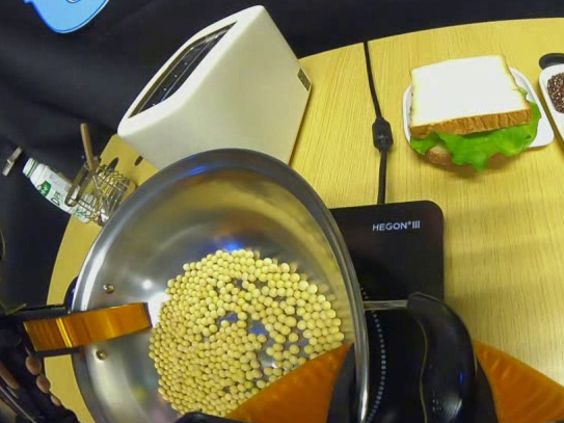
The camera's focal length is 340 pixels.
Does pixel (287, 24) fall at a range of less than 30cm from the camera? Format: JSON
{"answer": false}

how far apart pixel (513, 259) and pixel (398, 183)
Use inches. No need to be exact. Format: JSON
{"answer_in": 5}

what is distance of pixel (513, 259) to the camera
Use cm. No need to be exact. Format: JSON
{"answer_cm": 20}

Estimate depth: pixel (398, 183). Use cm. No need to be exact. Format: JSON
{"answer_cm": 29}

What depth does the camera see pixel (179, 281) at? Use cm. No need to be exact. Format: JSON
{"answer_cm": 28}

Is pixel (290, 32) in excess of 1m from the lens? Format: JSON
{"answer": false}

